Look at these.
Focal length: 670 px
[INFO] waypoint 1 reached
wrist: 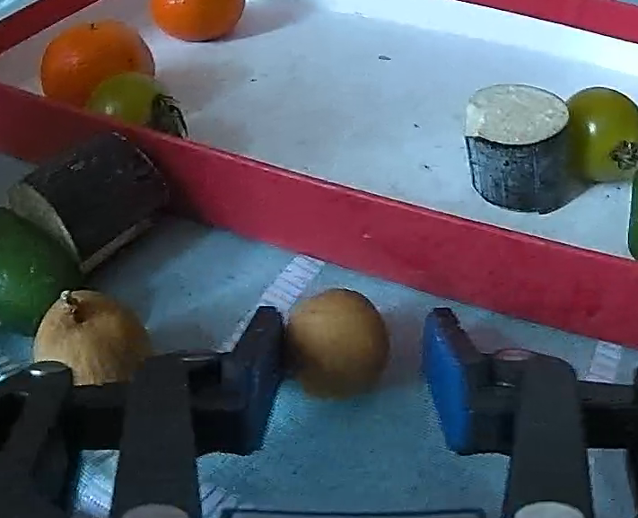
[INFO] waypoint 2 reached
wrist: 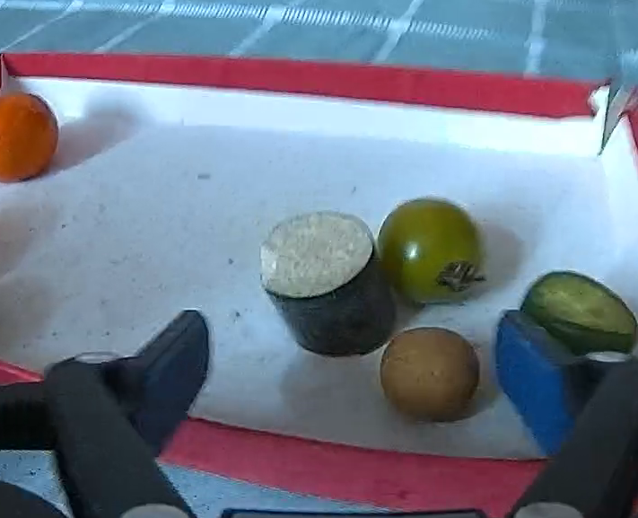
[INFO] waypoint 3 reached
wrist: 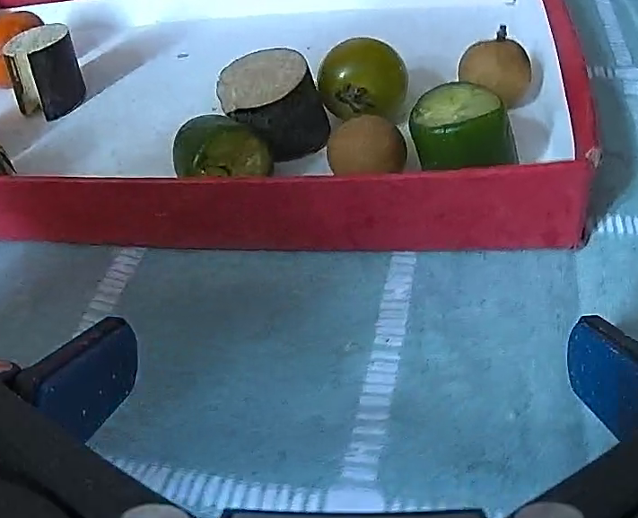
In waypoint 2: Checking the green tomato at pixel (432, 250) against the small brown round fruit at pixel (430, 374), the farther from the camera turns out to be the green tomato.
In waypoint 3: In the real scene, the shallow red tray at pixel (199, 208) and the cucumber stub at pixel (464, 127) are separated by 8cm, point to point.
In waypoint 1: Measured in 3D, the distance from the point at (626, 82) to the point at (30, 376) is 29cm.
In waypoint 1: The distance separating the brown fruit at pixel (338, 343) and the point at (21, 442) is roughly 7cm.
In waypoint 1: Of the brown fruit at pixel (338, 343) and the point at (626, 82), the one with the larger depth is the point at (626, 82).
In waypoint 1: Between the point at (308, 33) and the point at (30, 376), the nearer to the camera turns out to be the point at (30, 376).
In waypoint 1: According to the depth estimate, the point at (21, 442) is 7cm from the camera.
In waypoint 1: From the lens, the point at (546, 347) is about 17cm away.
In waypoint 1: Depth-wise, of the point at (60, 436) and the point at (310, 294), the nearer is the point at (60, 436).
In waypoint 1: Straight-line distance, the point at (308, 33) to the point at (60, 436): 27cm.
